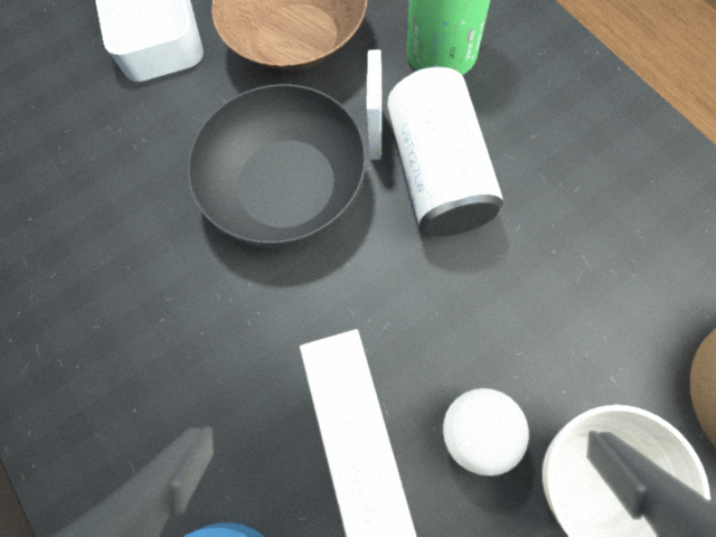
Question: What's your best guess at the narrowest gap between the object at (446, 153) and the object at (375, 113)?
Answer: roughly 6 mm

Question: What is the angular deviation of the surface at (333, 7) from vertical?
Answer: roughly 38 degrees

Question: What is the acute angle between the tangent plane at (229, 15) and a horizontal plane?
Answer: roughly 56 degrees

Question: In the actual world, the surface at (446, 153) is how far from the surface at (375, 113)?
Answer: roughly 63 mm

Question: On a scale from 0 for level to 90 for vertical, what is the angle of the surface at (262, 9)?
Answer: roughly 52 degrees

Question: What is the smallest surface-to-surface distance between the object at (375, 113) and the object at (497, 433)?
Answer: roughly 211 mm

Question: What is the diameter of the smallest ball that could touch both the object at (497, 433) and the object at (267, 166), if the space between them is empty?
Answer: roughly 157 mm

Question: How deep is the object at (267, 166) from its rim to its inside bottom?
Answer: roughly 40 mm

